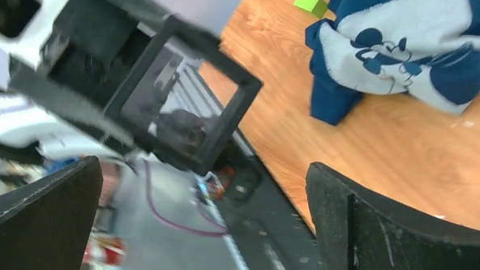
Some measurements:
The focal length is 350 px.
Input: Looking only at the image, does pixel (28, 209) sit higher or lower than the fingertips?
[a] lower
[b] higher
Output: [a] lower
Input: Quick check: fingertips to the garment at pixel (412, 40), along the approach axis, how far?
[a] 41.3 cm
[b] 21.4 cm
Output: [b] 21.4 cm
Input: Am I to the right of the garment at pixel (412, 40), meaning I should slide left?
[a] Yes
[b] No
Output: [b] No
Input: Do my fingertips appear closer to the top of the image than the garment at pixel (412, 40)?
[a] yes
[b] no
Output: [b] no
